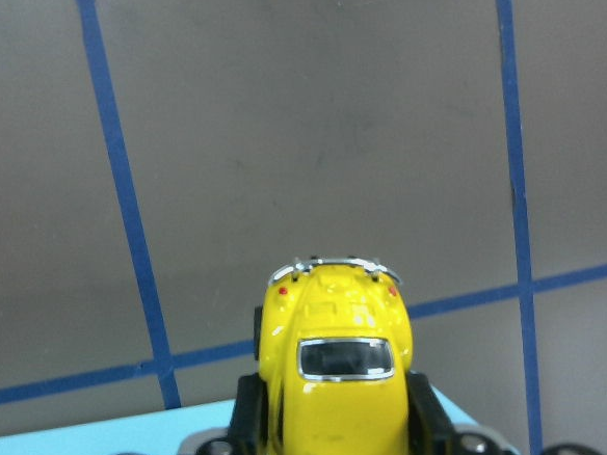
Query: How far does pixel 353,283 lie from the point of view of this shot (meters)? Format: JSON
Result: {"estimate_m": 0.143}
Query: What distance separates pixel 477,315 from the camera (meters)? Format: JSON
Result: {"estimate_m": 0.322}
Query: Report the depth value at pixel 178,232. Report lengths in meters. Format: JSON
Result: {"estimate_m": 0.286}
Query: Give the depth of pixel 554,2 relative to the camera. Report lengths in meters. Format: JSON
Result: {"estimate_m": 0.297}
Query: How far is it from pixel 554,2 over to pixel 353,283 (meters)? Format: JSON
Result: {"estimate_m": 0.261}
